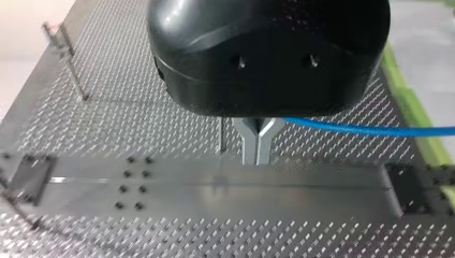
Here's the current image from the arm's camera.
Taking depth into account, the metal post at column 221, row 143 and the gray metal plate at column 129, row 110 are 20.9 centimetres apart.
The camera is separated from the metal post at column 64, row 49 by 56.9 centimetres.
